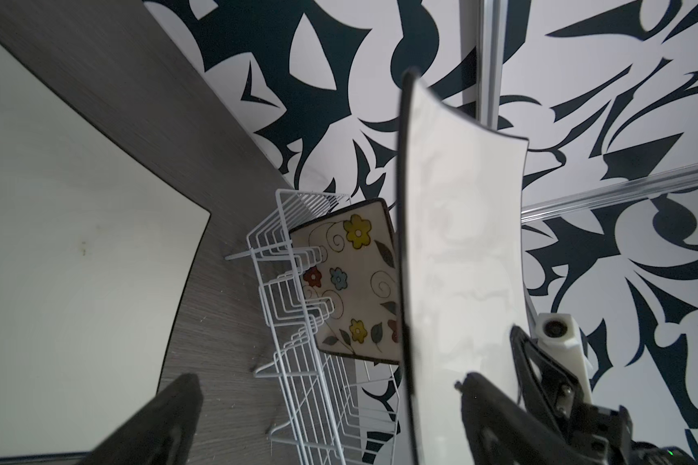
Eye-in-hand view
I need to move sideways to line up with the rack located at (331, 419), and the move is 8 mm right.
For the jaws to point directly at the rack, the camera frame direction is down.
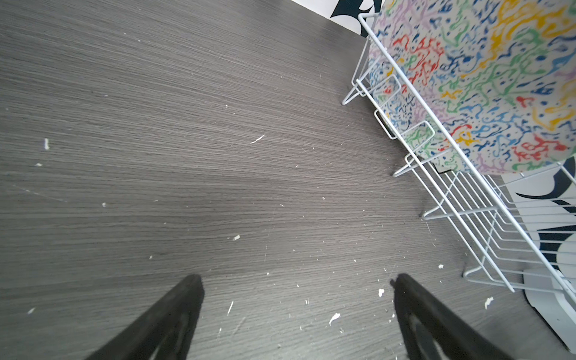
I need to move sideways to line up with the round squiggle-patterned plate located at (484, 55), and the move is 225 mm right.
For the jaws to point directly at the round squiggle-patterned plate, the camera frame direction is up.
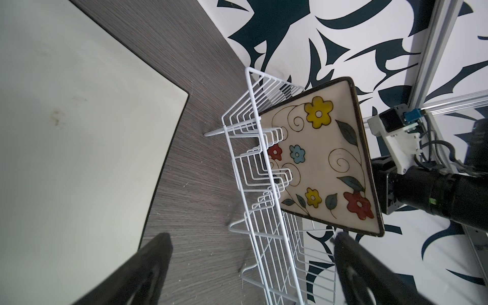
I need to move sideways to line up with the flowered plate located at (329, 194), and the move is 136 mm right.
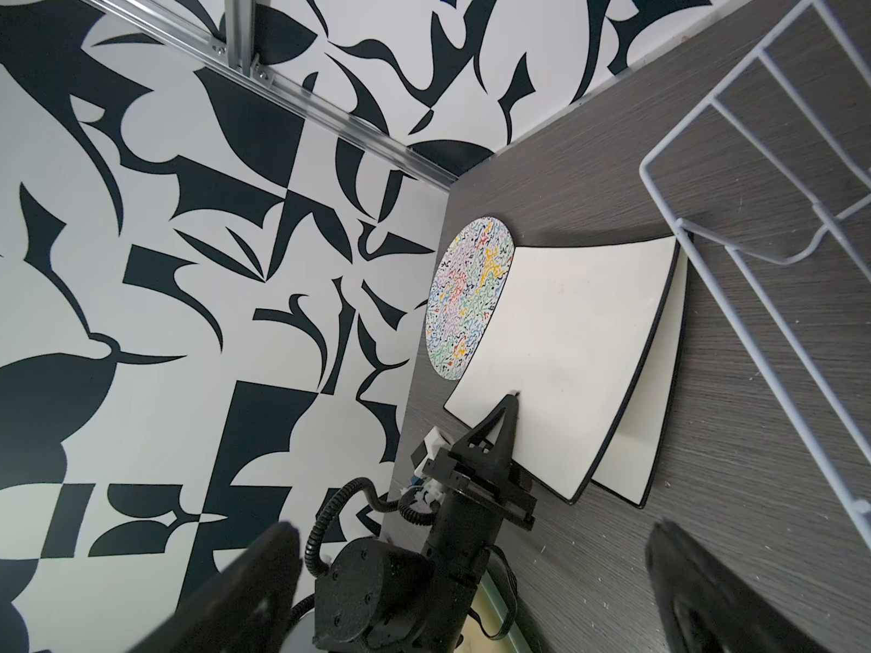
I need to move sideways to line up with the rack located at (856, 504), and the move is 137 mm right.
